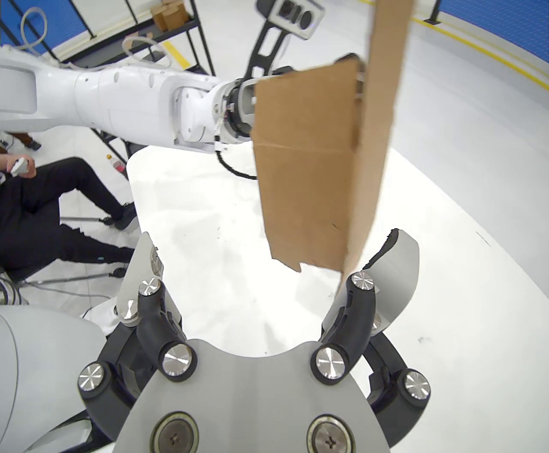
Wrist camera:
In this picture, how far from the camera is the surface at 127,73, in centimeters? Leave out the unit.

25.9

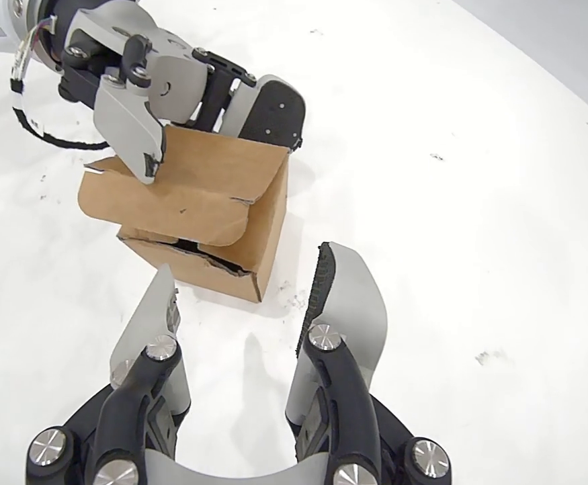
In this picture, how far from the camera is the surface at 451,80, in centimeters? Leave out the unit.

31.8

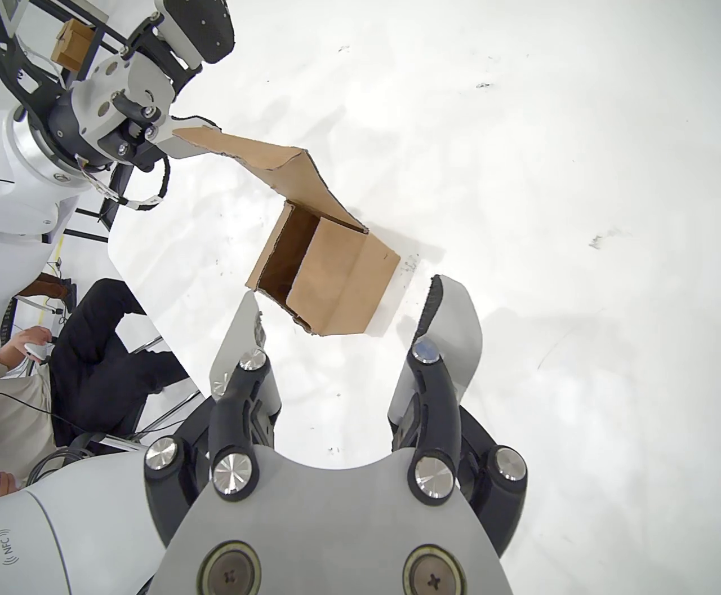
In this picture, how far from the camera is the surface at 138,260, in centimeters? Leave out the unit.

49.3

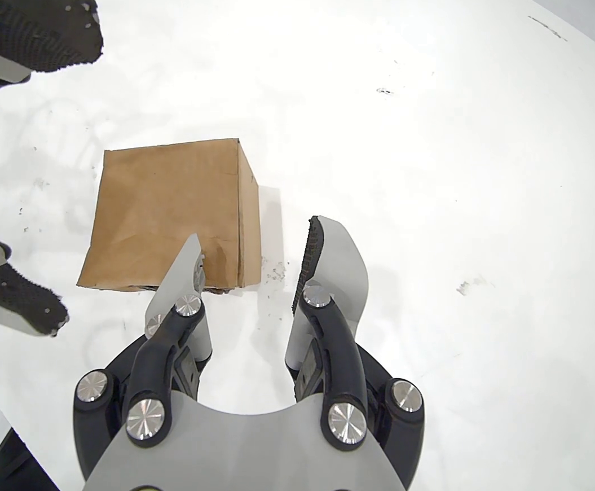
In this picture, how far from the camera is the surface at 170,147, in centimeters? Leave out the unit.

13.1

